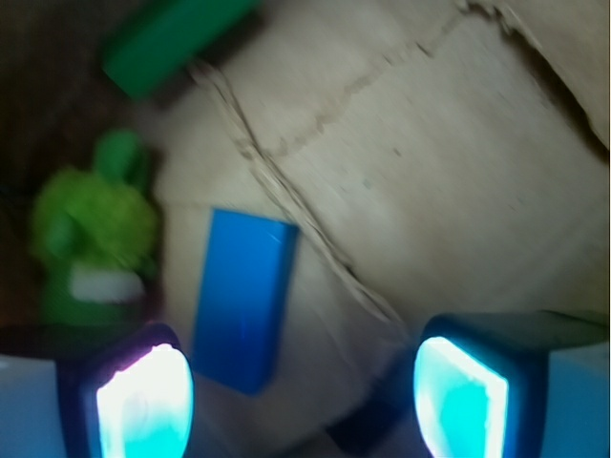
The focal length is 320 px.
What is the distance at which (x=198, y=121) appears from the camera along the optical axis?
136 millimetres

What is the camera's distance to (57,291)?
0.106m

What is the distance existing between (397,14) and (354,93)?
3.7 centimetres

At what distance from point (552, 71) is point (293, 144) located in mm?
104

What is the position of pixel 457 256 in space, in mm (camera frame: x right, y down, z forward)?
(63, 9, 116)

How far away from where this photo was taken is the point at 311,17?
5.11 inches

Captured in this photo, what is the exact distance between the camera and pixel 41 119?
0.408ft

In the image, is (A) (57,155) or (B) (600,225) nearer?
(B) (600,225)

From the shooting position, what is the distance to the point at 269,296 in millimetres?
113

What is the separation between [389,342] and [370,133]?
81 millimetres

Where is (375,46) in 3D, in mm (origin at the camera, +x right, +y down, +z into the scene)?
(35, -76, 124)

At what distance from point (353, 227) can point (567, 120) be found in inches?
3.52

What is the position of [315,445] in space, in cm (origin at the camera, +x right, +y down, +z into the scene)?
(1.0, 8.7, 12.4)

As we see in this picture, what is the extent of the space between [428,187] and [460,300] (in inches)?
1.74

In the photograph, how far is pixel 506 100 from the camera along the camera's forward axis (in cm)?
11.3

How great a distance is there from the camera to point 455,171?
11.8 centimetres

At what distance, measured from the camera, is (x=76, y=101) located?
13.2cm

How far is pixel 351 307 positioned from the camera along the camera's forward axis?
120mm

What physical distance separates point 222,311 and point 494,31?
0.494 feet
